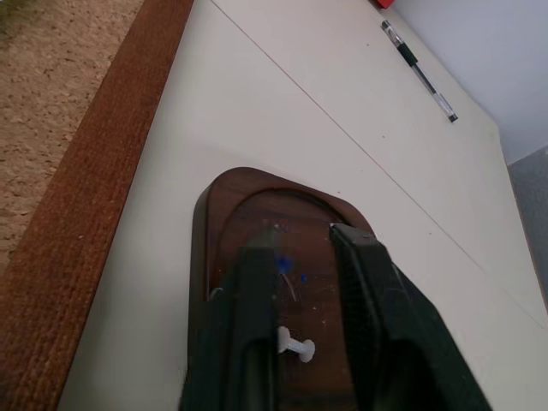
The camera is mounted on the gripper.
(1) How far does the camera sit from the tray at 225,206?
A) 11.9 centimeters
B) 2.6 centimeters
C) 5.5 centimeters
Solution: A) 11.9 centimeters
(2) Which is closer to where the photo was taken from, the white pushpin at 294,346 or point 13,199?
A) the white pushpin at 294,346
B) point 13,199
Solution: B) point 13,199
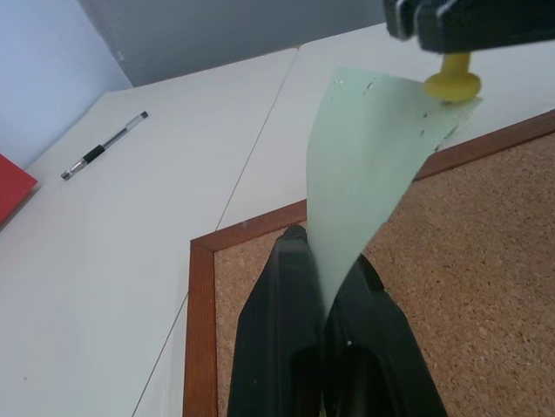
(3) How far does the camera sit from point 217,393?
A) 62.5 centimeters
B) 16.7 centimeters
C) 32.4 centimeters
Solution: B) 16.7 centimeters
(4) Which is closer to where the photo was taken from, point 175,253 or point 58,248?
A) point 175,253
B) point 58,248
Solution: A) point 175,253
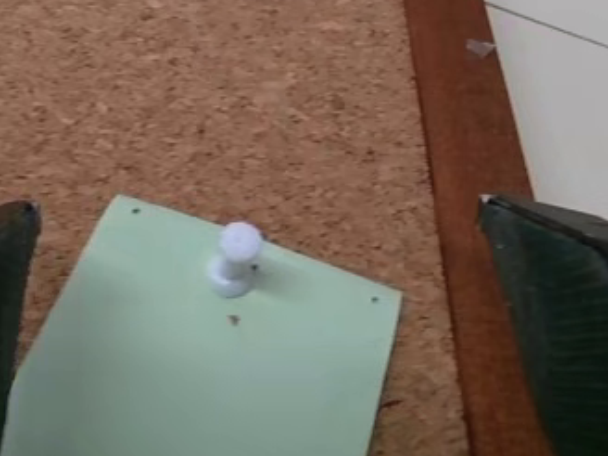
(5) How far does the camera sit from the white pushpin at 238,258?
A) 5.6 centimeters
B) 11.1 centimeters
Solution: B) 11.1 centimeters
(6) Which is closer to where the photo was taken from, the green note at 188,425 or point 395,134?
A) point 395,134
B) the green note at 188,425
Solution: B) the green note at 188,425
